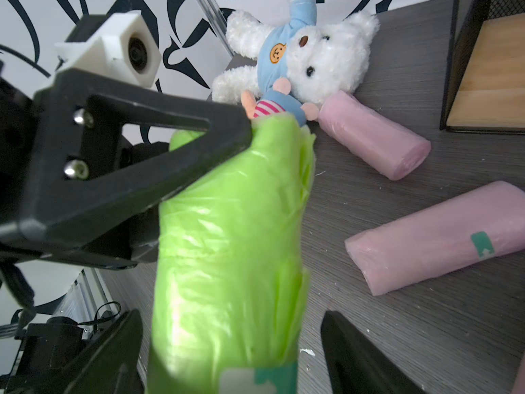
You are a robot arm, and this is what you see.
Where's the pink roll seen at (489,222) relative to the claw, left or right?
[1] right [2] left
[1] right
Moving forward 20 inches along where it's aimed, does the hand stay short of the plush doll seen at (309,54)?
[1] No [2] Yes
[1] No
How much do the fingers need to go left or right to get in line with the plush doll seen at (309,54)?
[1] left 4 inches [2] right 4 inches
[2] right 4 inches
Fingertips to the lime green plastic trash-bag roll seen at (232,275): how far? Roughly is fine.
1 inch
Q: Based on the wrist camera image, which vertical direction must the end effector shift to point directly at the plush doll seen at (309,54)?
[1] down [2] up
[2] up
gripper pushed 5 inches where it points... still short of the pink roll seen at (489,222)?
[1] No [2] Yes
[1] No
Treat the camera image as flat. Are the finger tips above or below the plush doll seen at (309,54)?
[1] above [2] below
[2] below
